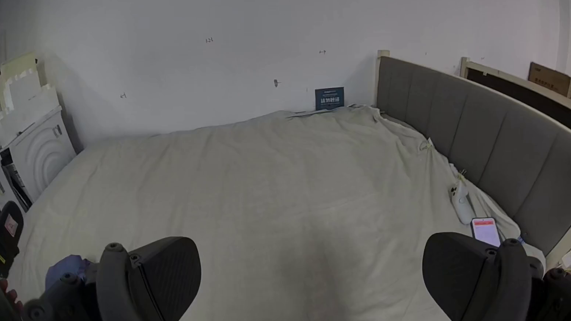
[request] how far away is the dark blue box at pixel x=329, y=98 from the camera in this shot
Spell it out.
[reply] One hundred twenty-three centimetres
